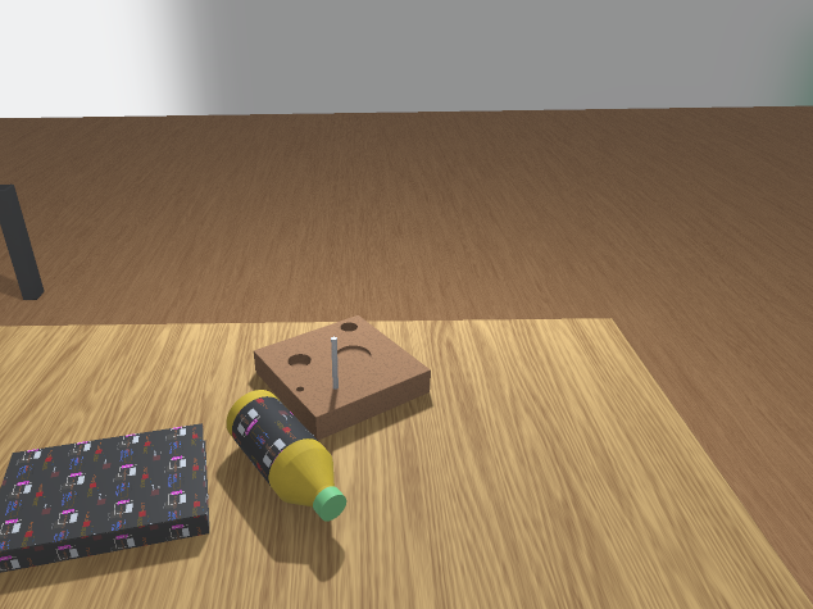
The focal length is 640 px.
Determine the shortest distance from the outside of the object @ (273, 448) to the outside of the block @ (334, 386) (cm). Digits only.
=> 2.3
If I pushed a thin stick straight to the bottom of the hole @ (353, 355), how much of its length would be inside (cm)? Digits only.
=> 0.5
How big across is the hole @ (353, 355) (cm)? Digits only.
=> 4.7
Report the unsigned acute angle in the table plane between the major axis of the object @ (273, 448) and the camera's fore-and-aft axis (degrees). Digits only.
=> 40
